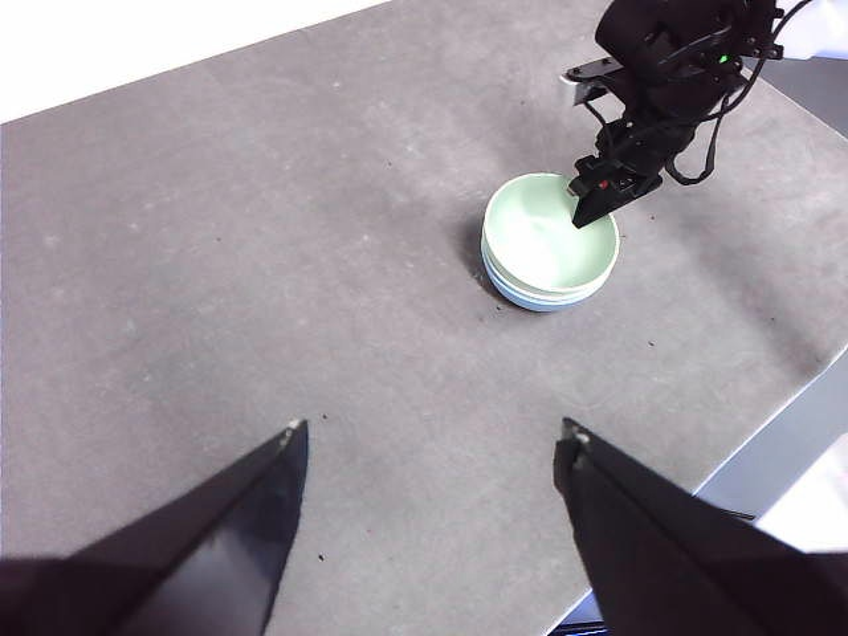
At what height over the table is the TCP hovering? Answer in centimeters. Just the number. 39.7
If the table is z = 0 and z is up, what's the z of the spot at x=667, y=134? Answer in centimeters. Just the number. 22.3
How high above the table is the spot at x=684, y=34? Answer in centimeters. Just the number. 30.1
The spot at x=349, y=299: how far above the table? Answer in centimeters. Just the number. 0.0
